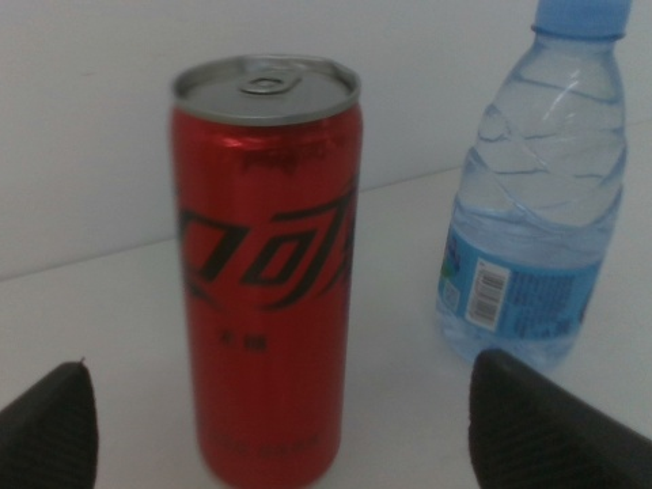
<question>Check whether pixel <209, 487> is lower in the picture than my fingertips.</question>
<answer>yes</answer>
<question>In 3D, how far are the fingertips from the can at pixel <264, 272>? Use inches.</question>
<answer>2.1 in</answer>
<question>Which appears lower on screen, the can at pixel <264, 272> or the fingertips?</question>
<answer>the fingertips</answer>
